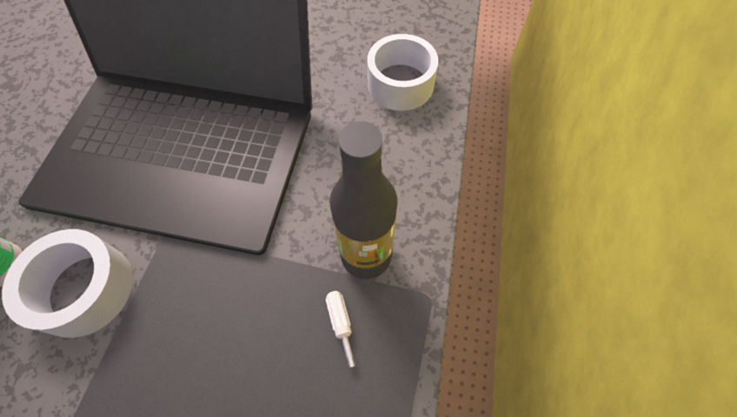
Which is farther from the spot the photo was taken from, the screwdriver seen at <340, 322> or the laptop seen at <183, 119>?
laptop
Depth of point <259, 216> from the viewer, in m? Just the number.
0.511
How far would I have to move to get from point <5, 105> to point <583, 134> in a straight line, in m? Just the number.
0.913
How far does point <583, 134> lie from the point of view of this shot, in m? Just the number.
0.766
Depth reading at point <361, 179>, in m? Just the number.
0.315
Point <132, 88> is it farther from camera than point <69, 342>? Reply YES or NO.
YES.
